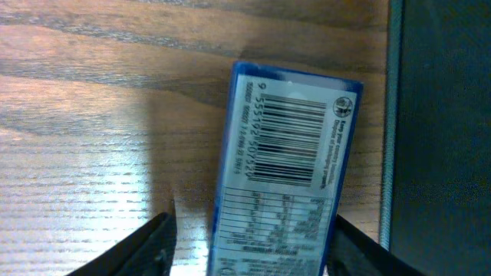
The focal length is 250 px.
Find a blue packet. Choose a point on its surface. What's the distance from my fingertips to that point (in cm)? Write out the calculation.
Where the fingertips would meet: pixel (244, 226), depth ≈ 9.5 cm
Blue packet: pixel (284, 169), depth ≈ 7.2 cm
Forward = object depth - fingertip depth = 7.2 - 9.5 = -2.3 cm
Right of the fingertips ≈ 1.2 cm
Down from the fingertips ≈ -2.5 cm
Straight-line distance = sqrt(forward^2 + right^2 + down^2) = sqrt((-2.3)^2 + 1.2^2 + (-2.5)^2) = 3.6 cm
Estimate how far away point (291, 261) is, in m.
0.079
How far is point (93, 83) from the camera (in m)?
0.087
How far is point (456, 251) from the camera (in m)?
0.108
